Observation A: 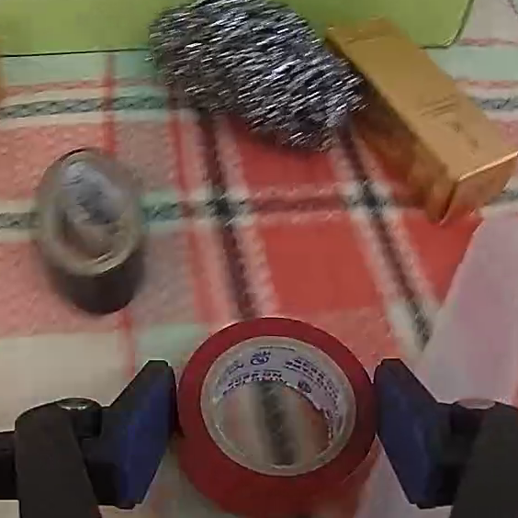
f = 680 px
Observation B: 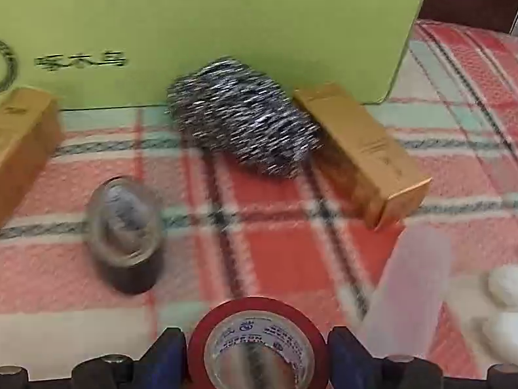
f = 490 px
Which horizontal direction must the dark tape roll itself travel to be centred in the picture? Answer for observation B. right
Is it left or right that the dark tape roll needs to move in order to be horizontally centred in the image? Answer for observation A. right
